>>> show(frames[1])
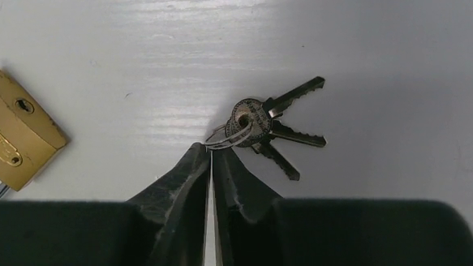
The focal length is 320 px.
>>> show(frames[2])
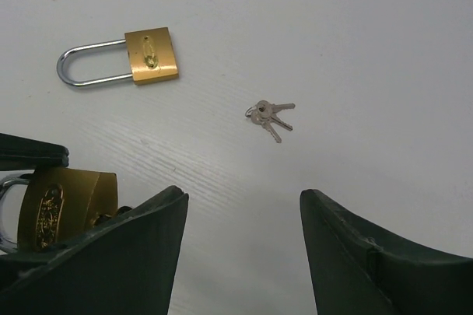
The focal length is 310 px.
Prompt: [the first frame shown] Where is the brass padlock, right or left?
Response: left

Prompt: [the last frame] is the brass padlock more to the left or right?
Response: left

